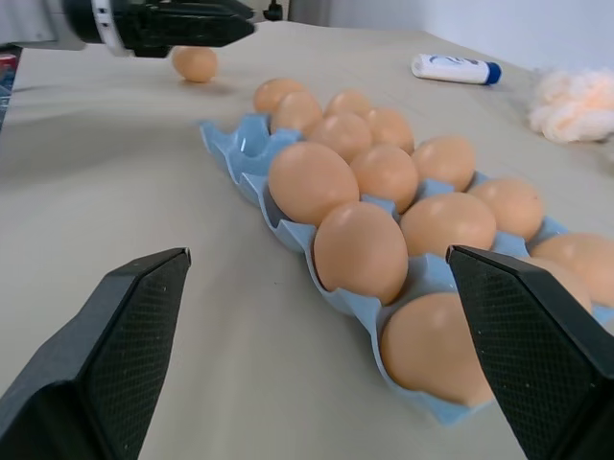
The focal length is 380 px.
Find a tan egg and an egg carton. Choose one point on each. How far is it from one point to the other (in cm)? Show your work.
Tan egg: pixel (444, 158), depth ≈ 24.1 cm
Egg carton: pixel (247, 165), depth ≈ 24.6 cm
Gap in the image plane ≈ 12.6 cm
Depth gap = 24.6 - 24.1 = 0.5 cm
Total distance = √(gap in the image plane² + depth gap²) = √(12.6² + 0.5²) = 12.6 cm
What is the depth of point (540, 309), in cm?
6.7
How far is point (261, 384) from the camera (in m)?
0.150
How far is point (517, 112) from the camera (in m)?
0.483
